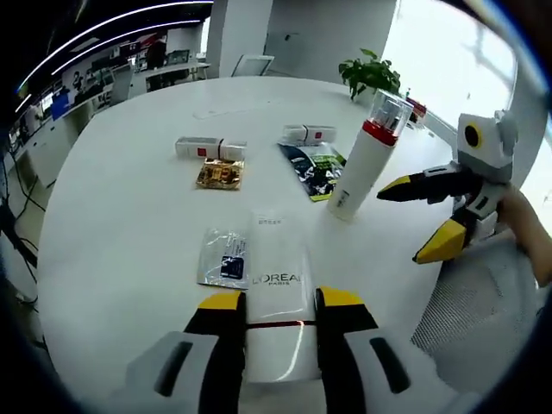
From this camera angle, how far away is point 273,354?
0.070m

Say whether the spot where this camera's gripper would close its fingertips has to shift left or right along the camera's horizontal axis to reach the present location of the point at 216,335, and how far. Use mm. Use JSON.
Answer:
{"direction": "left", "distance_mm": 25}

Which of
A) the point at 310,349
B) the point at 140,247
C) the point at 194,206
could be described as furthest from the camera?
the point at 194,206

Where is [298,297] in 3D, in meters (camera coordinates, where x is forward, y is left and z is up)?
(0.093, -0.010, -0.050)

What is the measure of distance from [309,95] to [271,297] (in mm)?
819

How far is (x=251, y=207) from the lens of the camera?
0.737ft

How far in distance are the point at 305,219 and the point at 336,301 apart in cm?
14.5

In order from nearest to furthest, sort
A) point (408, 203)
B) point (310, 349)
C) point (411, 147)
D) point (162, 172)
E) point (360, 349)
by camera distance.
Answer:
1. point (360, 349)
2. point (310, 349)
3. point (162, 172)
4. point (408, 203)
5. point (411, 147)

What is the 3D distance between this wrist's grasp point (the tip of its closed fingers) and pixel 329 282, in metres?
0.080

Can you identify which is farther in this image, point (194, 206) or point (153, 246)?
point (194, 206)

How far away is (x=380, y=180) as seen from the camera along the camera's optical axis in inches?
12.59

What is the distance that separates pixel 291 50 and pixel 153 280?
3.455m

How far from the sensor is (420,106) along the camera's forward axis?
1031 millimetres

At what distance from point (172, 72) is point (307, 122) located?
2833 millimetres

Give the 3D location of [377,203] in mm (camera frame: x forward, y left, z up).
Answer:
(270, -159, 4)

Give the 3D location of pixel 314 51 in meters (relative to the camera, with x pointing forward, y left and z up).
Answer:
(2.019, -0.529, 2.393)

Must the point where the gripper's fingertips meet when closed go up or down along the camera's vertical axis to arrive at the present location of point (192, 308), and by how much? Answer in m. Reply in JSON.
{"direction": "down", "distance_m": 0.043}

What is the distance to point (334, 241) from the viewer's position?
0.210 metres

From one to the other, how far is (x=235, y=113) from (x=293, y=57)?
2.961 metres

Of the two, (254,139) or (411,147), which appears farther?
(411,147)

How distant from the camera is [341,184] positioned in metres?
0.211

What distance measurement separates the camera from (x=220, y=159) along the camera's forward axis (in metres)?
0.273

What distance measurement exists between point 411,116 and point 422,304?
1463mm

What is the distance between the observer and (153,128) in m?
0.337

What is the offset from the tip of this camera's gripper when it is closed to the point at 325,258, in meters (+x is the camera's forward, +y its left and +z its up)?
(0.069, -0.053, -0.007)

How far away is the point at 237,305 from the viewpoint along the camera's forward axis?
0.086 metres

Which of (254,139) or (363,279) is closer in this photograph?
(363,279)
